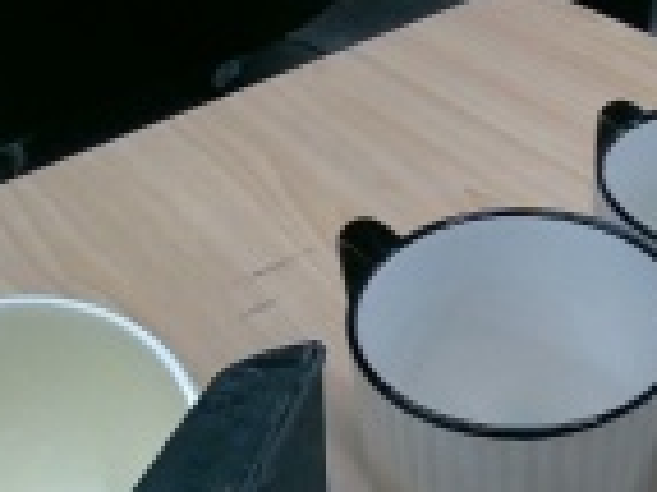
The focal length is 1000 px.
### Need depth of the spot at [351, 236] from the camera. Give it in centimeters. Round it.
It's about 31 centimeters away.

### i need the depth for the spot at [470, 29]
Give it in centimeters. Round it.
Looks like 60 centimeters.

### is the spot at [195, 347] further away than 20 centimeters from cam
Yes.

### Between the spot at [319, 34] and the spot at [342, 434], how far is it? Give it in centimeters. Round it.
158 centimeters

